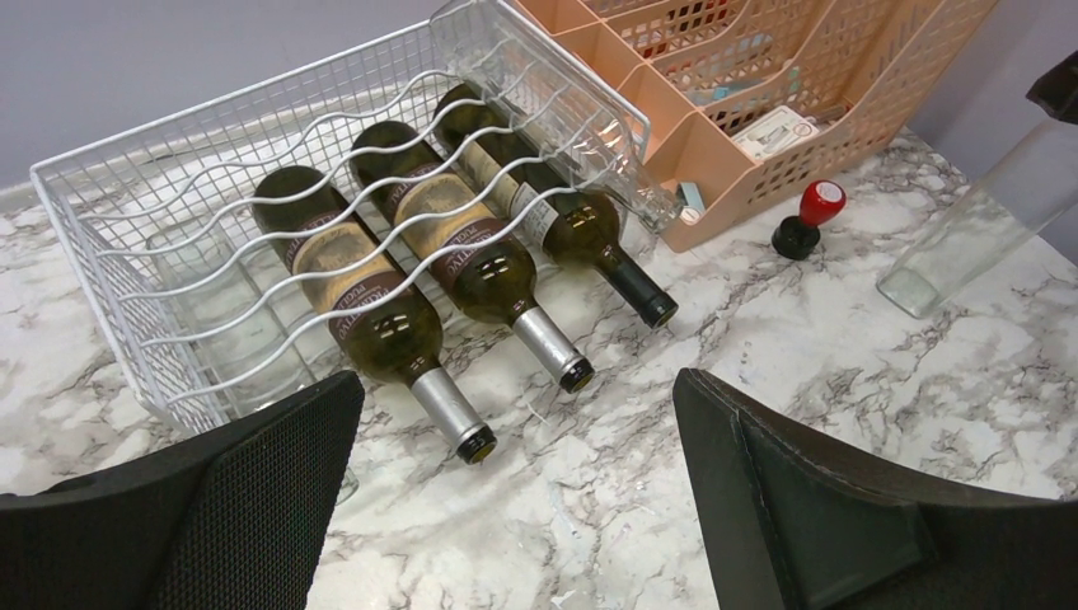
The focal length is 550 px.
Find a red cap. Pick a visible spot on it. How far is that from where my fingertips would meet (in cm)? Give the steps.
Where the fingertips would meet: at (517, 381), depth: about 14.9 cm
Red cap: at (825, 196), depth: about 48.2 cm
Ahead = object depth - fingertip depth = 48.2 - 14.9 = 33.3 cm
Right of the fingertips: about 25.5 cm
Down from the fingertips: about -12.0 cm
Total distance = sqrt(ahead^2 + right^2 + down^2) = sqrt(33.3^2 + 25.5^2 + (-12.0)^2) = 43.6 cm
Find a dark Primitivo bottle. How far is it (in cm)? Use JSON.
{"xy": [571, 225], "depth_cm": 45.6}
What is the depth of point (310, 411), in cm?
11.7
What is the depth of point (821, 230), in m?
0.56
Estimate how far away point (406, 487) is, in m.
0.41
